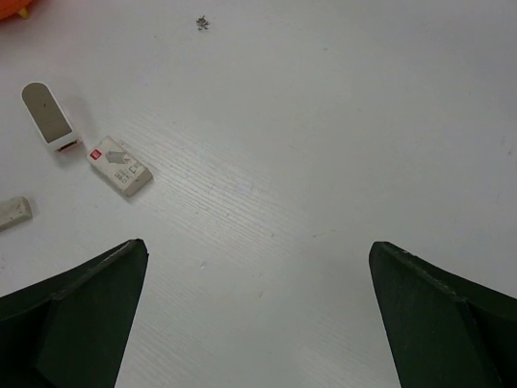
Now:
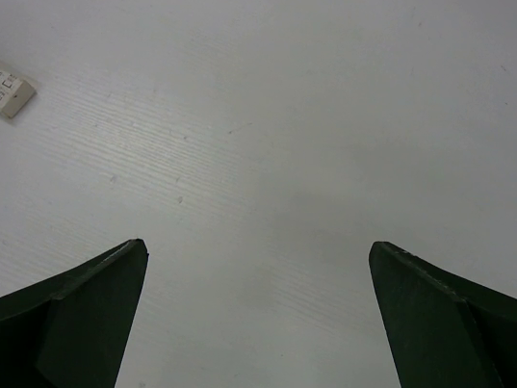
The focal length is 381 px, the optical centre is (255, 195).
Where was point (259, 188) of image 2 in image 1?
[335, 294]
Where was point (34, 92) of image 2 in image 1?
[151, 177]
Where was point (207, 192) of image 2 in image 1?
[286, 290]
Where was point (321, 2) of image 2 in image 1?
[412, 124]
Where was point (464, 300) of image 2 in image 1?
on the gripper
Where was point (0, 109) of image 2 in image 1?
[123, 190]
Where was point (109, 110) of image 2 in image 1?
[210, 201]
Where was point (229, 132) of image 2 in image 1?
[313, 236]
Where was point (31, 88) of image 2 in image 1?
[149, 173]
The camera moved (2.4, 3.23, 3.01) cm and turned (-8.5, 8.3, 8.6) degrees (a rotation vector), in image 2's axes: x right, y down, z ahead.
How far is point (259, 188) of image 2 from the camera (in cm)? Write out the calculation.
Match in image 1: (335, 294)
Lens distortion: small
With the camera's turn undone = (335, 294) rotated by (8.5, -8.3, -8.6) degrees = (287, 226)
Disparity in y = 226 − 188 = 38 px
Pixels from centre = 226 − 195 = 31 px
Depth = (focal length × move down − pixels from centre × move ahead) ÷ disparity = (381 × 3.23 − 31 × 3.01) ÷ 38 = (1230.63 − 93.31) ÷ 38 = 1137.32 ÷ 38 = 29.9 cm
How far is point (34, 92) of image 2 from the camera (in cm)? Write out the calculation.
Match in image 1: (151, 177)
Lens distortion: small
With the camera's turn undone = (151, 177) rotated by (8.5, -8.3, -8.6) degrees = (81, 138)
Disparity in x = 81 − 34 = 47 px
Pixels from centre = 81 − 255 = -174 px
Depth = (focal length × move right − pixels from centre × move ahead) ÷ disparity = (381 × 2.4 − (-174) × 3.01) ÷ 47 = (914.4 − (-523.74)) ÷ 47 = 1438.14 ÷ 47 = 30.6 cm
